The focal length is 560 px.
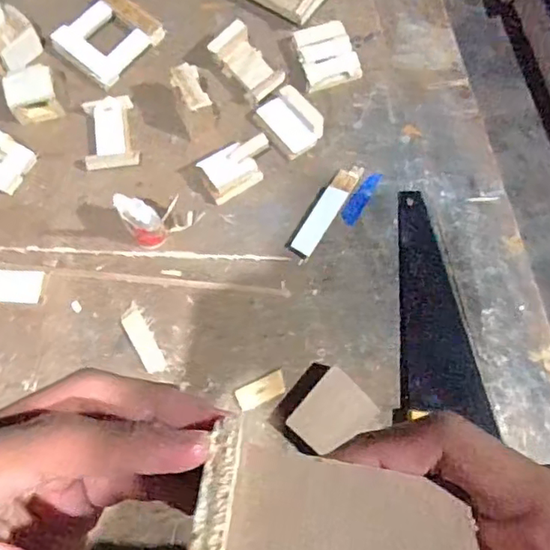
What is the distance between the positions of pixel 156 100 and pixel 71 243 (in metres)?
0.228

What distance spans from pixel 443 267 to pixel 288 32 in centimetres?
39.5

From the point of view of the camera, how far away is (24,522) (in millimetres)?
204

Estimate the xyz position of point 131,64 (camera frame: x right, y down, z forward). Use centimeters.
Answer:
(-19.8, -29.1, 77.6)

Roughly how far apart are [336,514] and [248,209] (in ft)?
1.907

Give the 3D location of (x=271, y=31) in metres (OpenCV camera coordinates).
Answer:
(-0.005, -0.344, 0.796)

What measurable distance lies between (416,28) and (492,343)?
1.475ft

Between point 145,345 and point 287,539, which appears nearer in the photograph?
point 287,539

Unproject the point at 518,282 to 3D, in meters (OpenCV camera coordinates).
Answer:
(0.289, 0.009, 0.668)

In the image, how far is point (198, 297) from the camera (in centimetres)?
68.5

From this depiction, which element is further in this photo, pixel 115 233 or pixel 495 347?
pixel 115 233

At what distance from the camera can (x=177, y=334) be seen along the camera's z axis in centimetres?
67.5

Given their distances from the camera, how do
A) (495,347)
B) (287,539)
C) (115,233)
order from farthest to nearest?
(115,233), (495,347), (287,539)

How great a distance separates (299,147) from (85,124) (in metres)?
0.288

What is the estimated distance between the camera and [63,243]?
71.6cm

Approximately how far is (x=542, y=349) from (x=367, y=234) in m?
0.241

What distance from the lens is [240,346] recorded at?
673mm

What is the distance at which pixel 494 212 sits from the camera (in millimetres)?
696

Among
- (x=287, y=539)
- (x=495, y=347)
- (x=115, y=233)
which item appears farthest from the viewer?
(x=115, y=233)

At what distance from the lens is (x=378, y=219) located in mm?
701

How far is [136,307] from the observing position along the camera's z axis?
0.683 m

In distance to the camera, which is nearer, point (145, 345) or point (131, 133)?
point (145, 345)

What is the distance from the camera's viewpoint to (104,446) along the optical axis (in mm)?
167
